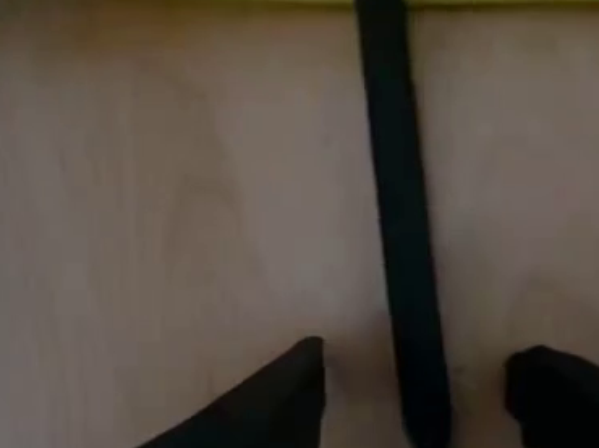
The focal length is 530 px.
### Which vertical way does the arm shift, in its camera's picture, to aim straight at the black pen located at (402,222)?
up

### Lateral offset, tool tip to the black pen located at (402,222)?
left: 0.5 cm

